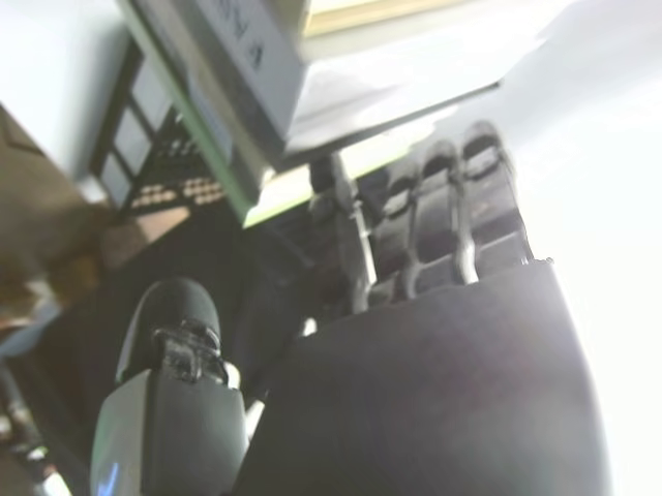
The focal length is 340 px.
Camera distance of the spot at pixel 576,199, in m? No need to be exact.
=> Roughly 0.35 meters from the viewpoint.
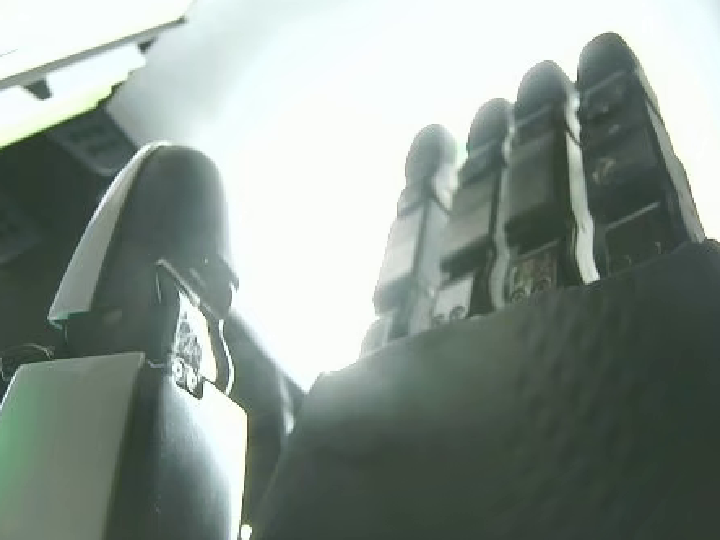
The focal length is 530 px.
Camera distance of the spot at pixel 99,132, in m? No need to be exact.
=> Roughly 0.55 meters from the viewpoint.
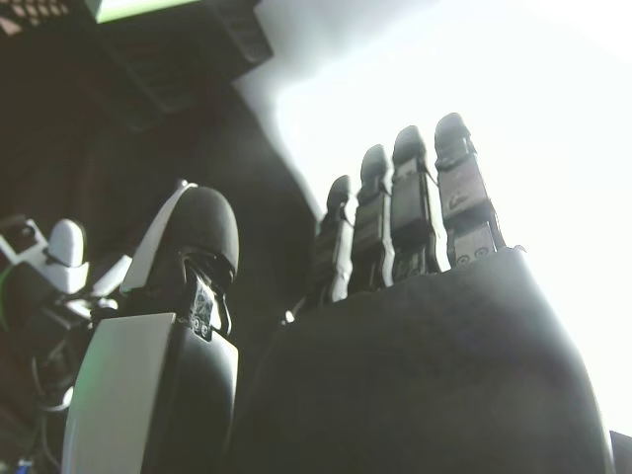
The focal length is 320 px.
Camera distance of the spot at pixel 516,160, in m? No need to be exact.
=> Roughly 0.39 meters from the viewpoint.
